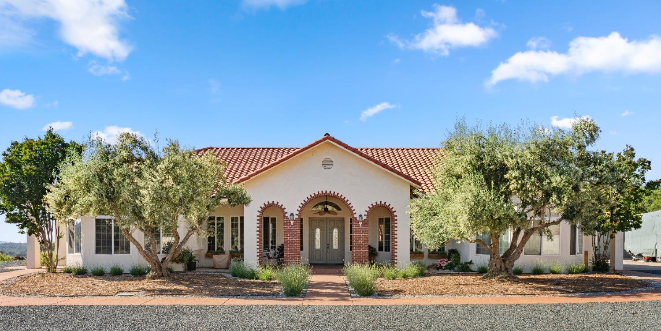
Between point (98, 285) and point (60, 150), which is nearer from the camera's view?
point (98, 285)

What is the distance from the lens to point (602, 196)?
551 inches

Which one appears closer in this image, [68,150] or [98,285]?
[98,285]

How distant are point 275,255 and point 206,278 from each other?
3.61 meters

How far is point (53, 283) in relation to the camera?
50.9 ft

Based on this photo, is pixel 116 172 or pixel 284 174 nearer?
pixel 116 172

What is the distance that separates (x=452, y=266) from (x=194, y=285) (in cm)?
1008

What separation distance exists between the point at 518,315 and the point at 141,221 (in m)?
11.0

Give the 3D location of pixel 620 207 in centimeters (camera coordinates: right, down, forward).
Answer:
(1192, 173, 1931)

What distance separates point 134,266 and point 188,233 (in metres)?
4.15

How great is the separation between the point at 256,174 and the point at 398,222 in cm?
582

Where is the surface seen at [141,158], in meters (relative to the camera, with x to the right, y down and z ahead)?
(-6.20, -0.24, 15.44)

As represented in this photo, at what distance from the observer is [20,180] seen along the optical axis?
18.2m

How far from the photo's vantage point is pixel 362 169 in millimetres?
18484

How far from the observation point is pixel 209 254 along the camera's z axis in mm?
20094

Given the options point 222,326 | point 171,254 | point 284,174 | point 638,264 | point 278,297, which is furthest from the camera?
point 638,264

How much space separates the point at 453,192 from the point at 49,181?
15.6m

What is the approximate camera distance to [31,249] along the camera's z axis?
21.3 meters

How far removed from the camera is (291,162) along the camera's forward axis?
1847cm

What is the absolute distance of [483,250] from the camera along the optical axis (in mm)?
18766

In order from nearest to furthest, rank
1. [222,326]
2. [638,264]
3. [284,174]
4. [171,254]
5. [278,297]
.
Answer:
1. [222,326]
2. [278,297]
3. [171,254]
4. [284,174]
5. [638,264]

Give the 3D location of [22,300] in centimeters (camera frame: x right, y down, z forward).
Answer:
(-831, 363, 1267)

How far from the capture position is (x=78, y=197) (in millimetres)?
14445
